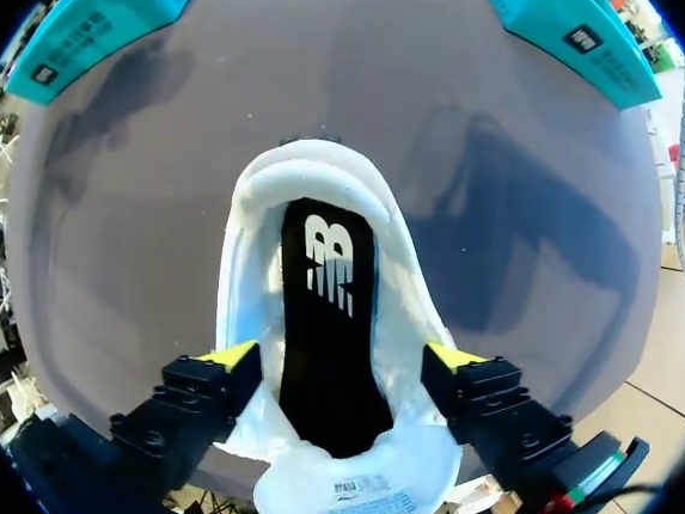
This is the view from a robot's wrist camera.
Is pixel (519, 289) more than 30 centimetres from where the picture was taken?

No.

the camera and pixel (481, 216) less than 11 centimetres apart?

No.

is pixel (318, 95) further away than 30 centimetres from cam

No.

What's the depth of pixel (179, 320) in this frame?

18.3 centimetres.

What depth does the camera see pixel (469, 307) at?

19.6 centimetres.

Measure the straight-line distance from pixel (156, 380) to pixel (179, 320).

9.4 centimetres.

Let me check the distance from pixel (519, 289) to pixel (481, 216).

8.5 centimetres.

